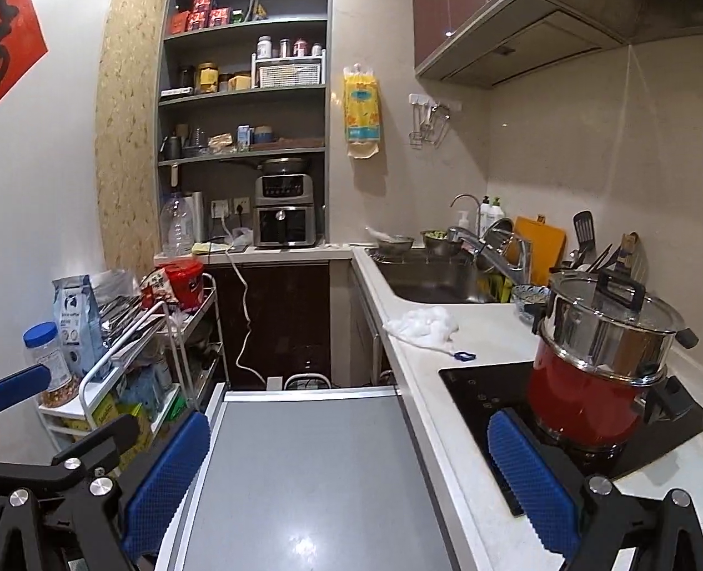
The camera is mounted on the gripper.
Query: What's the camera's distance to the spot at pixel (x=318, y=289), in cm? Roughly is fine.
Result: 156
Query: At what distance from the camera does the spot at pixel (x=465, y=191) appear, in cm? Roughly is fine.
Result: 146
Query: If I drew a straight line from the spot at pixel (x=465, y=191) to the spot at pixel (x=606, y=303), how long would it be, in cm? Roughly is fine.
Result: 123
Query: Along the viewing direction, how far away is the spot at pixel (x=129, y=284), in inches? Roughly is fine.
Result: 33
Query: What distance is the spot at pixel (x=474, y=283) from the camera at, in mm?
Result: 1318
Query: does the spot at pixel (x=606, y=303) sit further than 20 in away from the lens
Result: no
